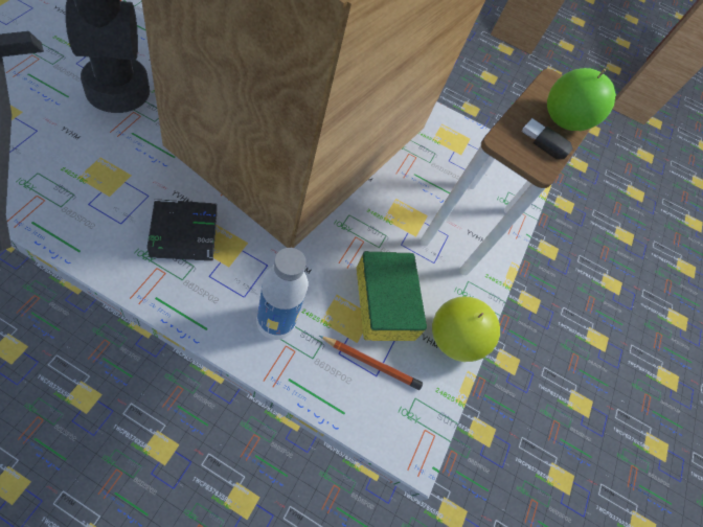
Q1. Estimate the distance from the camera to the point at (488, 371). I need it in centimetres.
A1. Judging by eye, the point at (488, 371) is 154.1 centimetres from the camera.

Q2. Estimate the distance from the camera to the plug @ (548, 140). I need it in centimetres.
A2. Judging by eye, the plug @ (548, 140) is 53.3 centimetres from the camera.

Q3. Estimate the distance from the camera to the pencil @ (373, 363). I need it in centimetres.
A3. Judging by eye, the pencil @ (373, 363) is 59.8 centimetres from the camera.

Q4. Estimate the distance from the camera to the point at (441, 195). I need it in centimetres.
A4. Judging by eye, the point at (441, 195) is 76.4 centimetres from the camera.

